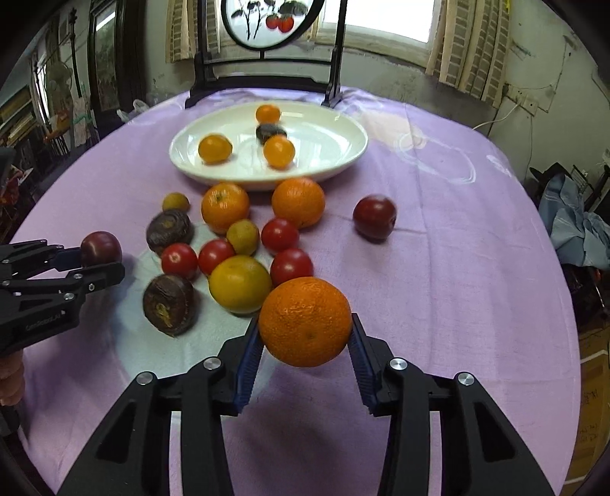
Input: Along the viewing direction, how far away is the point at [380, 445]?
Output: 4.2 inches
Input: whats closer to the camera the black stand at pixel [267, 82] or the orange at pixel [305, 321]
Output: the orange
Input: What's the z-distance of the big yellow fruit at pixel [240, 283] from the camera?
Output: 5.4 inches
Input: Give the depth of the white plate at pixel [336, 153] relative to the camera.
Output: 11.0 inches
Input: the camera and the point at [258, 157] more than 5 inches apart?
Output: yep
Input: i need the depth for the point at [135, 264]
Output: 6.8 inches
